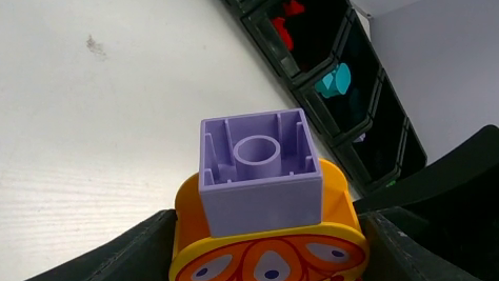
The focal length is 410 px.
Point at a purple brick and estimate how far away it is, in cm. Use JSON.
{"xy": [260, 176], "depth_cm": 10.7}
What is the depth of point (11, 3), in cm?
31.5
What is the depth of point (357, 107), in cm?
65.2
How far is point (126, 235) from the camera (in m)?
0.12
